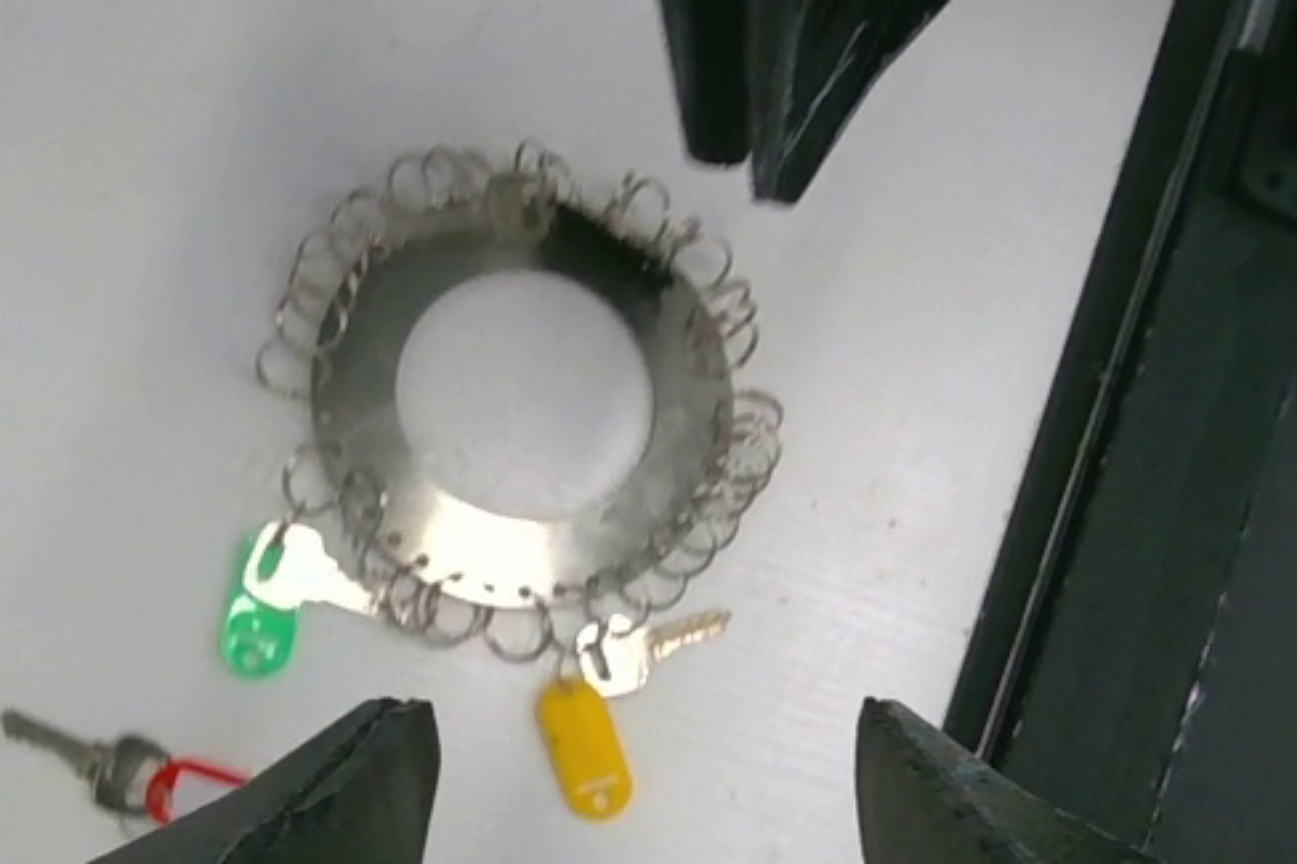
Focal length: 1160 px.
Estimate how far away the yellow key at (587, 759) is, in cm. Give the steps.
True span ~ 4.7 cm
Endpoints: (563, 680), (606, 817)
Span in pixels = sqrt((606 - 563)**2 + (817 - 680)**2) = 144 px
Depth = focal length * true span / span in pixels = 1160 * 4.7 / 144 = 37.9 cm
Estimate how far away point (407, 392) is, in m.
0.379
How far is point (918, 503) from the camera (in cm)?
41.0
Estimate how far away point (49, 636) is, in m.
0.353
